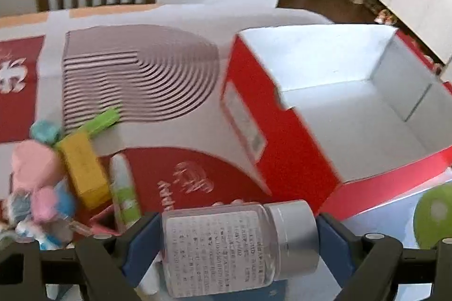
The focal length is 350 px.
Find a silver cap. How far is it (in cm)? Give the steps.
Location: (296, 240)
Edge pixels: (277, 241), (318, 235)
Apparent size = √((318 − 277)² + (241 − 235)²) = 41 px
Real size ≈ 1.7 cm
Depth = focal length × real size / apparent size = 350 × 1.7 / 41 = 14.5 cm
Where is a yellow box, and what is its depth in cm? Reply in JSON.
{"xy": [83, 171], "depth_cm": 31.8}
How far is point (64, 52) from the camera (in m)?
0.447
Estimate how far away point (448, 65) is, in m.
1.900
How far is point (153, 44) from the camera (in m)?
0.498
